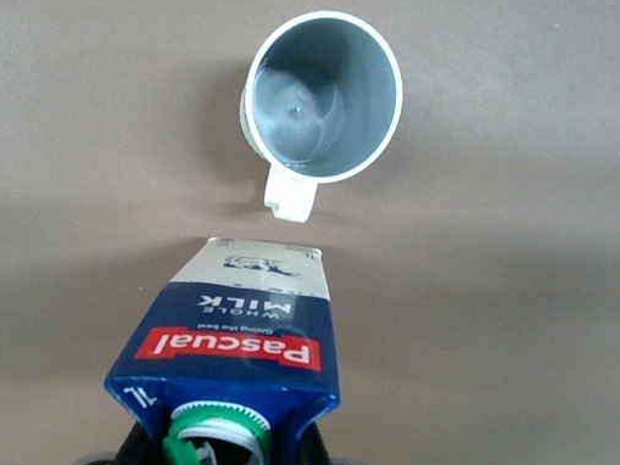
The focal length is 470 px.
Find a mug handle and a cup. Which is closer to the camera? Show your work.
Mug handle: at (288, 195), depth ≈ 25.8 cm
Cup: at (323, 90), depth ≈ 32.5 cm
Comparison: 25.8 < 32.5
Closer: mug handle
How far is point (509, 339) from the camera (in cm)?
39.2
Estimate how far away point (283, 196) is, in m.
0.258
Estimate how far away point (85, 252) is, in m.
0.342
